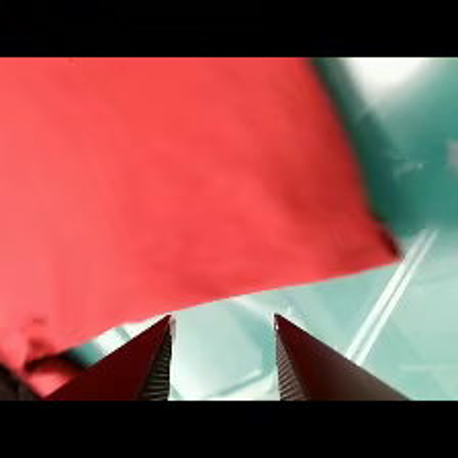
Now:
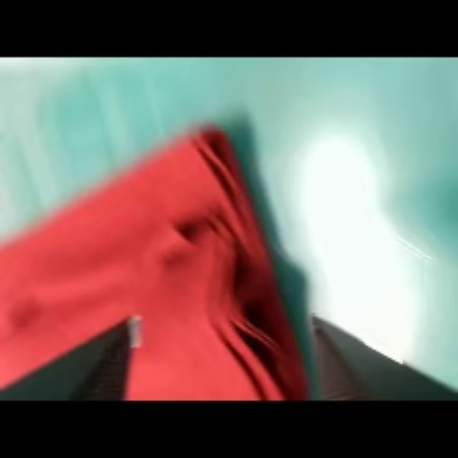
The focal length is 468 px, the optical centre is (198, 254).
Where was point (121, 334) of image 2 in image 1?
on the gripper
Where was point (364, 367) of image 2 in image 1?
on the gripper
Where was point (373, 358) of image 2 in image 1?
on the gripper
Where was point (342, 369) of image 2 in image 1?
on the gripper
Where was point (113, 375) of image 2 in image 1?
on the gripper
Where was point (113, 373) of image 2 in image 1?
on the gripper
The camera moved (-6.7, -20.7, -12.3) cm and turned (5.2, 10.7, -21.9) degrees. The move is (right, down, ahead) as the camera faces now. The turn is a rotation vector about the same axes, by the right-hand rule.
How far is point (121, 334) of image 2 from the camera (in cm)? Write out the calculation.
Same point in image 1: it moves with the camera, so can't triangulate
Depth ≈ 14.7 cm
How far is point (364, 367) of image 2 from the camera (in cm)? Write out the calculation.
Same point in image 1: it moves with the camera, so can't triangulate
Depth ≈ 12.1 cm
